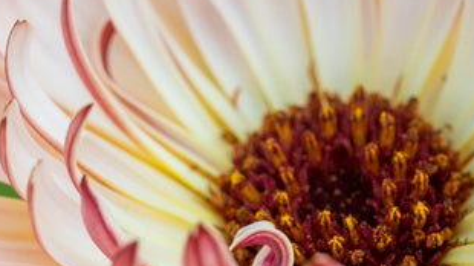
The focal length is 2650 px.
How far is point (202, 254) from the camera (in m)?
0.154
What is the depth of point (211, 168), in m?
0.196
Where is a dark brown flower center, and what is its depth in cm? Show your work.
Pixel: (350, 190)
Endpoints: (234, 153), (457, 220)
Size in the image = √((457 - 234)² + (220 - 153)²) = 233 px
Physical size ≈ 1.7 cm
Distance from the camera = focal length × physical size / size in the image = 2650 × 1.7 / 233 = 19.3 cm
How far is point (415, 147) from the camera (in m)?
0.197
